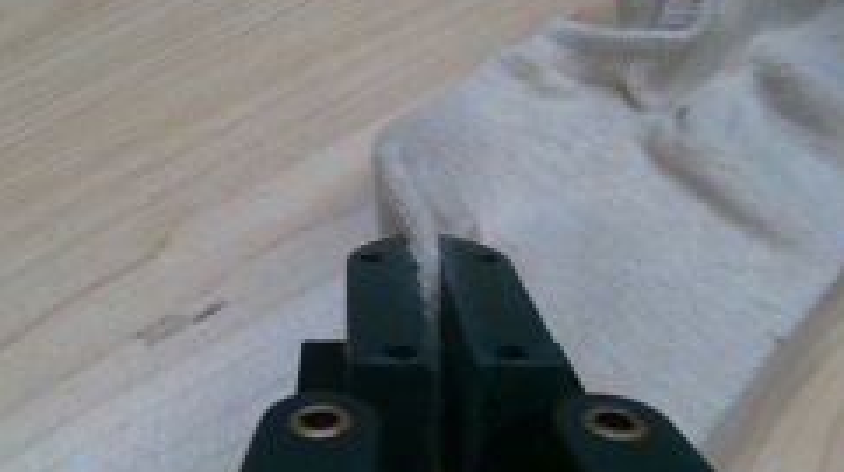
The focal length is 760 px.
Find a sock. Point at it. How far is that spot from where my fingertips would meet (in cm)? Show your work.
Where the fingertips would meet: pixel (412, 309), depth ~ 11.4 cm
Sock: pixel (660, 152), depth ~ 15.9 cm
Ahead = object depth - fingertip depth = 15.9 - 11.4 = 4.5 cm
Right of the fingertips ~ 5.6 cm
Down from the fingertips ~ -3.0 cm
Straight-line distance = sqrt(ahead**2 + right**2 + down**2) = sqrt(4.5**2 + 5.6**2 + (-3.0)**2) = 7.8 cm
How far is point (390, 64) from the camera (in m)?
0.202
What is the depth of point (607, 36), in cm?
16.6
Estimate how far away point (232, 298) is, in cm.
16.1
